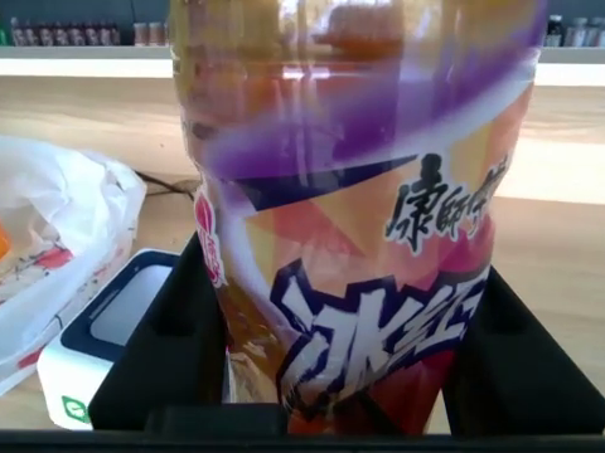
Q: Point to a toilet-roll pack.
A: There isn't a toilet-roll pack in this view.
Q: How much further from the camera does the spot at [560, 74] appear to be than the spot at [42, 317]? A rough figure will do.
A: Close to 0.07 m.
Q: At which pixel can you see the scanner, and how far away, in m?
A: [107, 340], 0.24 m
